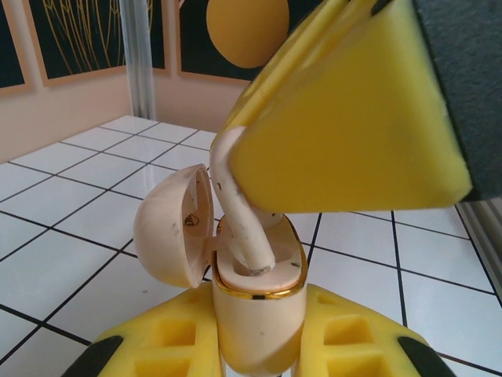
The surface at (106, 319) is 0.000 m above the table.
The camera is 0.243 m above the table.
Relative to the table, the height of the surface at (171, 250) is 0.201 m.
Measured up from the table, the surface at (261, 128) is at 0.224 m.
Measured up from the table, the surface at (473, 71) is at 0.237 m.
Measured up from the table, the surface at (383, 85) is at 0.234 m.
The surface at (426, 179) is 0.221 m above the table.
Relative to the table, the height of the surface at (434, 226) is 0.000 m.
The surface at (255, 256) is 0.198 m above the table.
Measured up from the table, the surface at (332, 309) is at 0.184 m.
